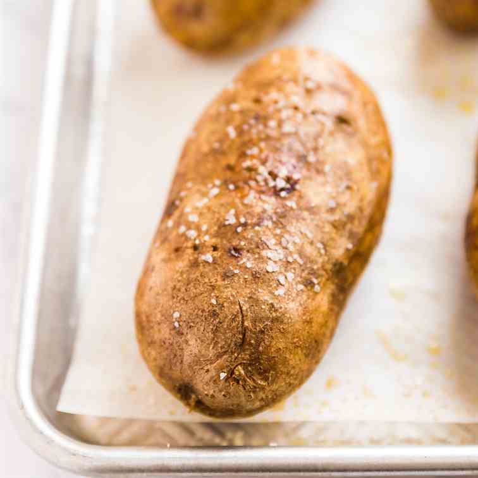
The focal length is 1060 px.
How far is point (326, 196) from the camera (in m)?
0.327
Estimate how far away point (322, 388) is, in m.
0.344
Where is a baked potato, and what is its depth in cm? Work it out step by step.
Location: (264, 234)
Endpoints: (198, 409), (330, 57)
Size in pixels = √((330 − 198)² + (409 − 57)²) = 376 px
Actual size ≈ 11.5 cm
Depth = focal length × actual size ÷ size in pixels = 1060 × 11.5 ÷ 376 = 32.4 cm
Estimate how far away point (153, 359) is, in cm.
32.1
